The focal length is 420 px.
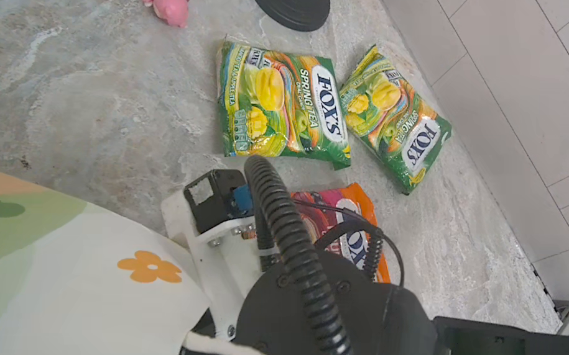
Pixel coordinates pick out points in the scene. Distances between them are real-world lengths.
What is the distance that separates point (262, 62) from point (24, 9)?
0.213 metres

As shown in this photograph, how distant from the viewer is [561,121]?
0.547 m

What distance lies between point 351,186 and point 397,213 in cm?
8.8

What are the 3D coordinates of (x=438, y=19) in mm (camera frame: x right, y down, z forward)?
(261, -247, 668)

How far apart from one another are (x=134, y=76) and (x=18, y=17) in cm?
9.9

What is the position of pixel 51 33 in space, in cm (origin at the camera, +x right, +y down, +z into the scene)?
(-20.6, -12.3, 43.3)

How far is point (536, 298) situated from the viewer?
54.7 centimetres

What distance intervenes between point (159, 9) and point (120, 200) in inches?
7.74

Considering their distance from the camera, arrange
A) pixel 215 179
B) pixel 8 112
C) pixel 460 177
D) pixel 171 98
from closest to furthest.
1. pixel 215 179
2. pixel 8 112
3. pixel 171 98
4. pixel 460 177

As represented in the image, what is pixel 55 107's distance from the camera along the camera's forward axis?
1.329 feet

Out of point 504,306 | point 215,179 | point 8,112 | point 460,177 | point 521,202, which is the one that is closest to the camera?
point 215,179

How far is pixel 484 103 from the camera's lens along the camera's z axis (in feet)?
2.098

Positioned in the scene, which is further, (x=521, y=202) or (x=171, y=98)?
(x=521, y=202)

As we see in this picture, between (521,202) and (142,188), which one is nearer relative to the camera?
(142,188)

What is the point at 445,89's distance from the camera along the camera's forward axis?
0.693 m

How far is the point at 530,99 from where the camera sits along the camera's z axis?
575 mm

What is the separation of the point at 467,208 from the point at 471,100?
0.634 ft

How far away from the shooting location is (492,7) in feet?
1.927

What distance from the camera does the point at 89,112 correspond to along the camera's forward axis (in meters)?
0.416

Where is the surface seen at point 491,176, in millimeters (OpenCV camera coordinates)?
(359, 0, 664)

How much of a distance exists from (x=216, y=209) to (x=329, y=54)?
373 mm

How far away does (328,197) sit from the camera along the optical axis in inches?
17.43

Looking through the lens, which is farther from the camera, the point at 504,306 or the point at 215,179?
the point at 504,306
